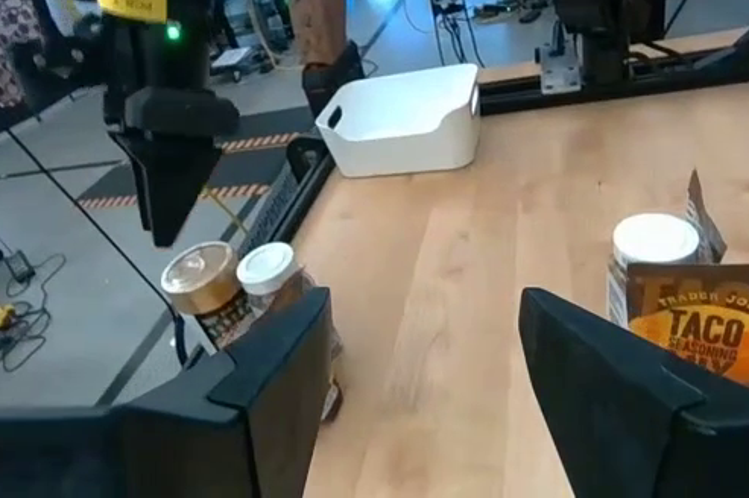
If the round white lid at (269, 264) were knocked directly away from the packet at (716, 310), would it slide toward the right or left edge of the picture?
left

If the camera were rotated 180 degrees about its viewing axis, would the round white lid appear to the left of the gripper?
no

